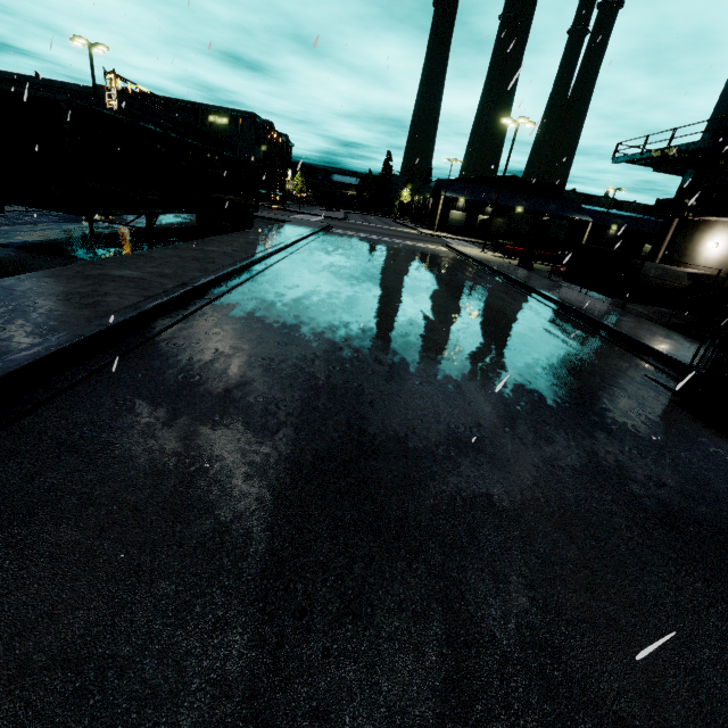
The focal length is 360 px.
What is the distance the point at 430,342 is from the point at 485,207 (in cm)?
6274

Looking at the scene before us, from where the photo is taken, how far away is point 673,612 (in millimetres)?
2826

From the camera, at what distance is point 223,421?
13.6 feet

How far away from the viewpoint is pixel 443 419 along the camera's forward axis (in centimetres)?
499

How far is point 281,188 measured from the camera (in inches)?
2995

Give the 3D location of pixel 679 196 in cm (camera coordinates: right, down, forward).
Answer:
(1974, -1049, 2277)

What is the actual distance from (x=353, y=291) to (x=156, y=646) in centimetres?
997

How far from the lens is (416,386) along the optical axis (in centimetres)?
581

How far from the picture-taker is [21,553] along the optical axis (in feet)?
8.07

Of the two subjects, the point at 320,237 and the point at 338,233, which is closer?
the point at 320,237

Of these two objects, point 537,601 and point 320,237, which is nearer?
point 537,601

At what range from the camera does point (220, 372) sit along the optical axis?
17.1 feet

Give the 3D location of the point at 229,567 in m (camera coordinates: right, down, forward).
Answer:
(-0.96, 1.45, 2.60)

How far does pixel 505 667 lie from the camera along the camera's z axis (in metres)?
2.29

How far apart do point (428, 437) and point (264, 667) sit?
9.54 feet

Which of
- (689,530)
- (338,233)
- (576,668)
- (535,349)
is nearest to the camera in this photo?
(576,668)

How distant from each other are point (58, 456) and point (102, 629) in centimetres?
184

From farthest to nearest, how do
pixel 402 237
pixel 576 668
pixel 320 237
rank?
pixel 402 237 → pixel 320 237 → pixel 576 668

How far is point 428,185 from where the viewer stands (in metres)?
70.7

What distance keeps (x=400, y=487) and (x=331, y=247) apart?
62.0ft

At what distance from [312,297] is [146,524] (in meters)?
7.67

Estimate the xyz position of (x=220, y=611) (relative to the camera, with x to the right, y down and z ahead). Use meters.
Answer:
(-0.92, 1.58, 2.32)

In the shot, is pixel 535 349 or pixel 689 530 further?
pixel 535 349
